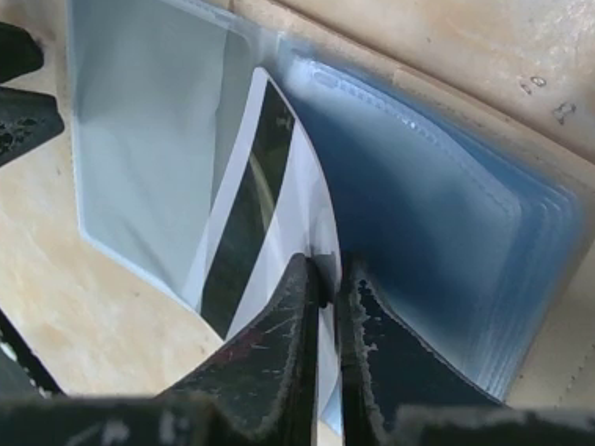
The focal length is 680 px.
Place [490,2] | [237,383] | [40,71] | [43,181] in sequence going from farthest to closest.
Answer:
1. [43,181]
2. [40,71]
3. [490,2]
4. [237,383]

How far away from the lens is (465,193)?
124 mm

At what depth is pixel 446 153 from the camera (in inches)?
4.86

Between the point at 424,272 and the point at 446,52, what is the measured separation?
0.045m

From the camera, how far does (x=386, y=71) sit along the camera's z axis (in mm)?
129

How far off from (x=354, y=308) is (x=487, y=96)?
0.045 metres

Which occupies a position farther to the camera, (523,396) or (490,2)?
(523,396)

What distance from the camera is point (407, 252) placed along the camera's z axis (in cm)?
13.9

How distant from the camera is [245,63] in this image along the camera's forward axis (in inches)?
5.91

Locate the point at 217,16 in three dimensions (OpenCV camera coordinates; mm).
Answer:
(-18, -46, 150)

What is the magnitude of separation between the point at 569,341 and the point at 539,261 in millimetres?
20

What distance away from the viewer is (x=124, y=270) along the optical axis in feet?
0.761

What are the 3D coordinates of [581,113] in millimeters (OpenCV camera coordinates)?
(48, -18, 109)

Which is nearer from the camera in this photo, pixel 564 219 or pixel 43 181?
pixel 564 219

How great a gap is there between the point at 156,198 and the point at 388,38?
3.65 inches

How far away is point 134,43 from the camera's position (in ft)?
0.565

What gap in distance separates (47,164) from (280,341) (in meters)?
0.166

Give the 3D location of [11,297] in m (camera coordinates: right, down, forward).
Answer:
(-0.123, 0.032, 0.307)

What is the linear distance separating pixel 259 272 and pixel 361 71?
61 mm

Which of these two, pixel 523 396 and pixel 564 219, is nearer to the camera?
pixel 564 219

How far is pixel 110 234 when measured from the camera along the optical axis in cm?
22.0

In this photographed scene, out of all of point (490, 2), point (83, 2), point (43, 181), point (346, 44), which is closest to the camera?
point (490, 2)

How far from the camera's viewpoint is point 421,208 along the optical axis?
13.2 centimetres
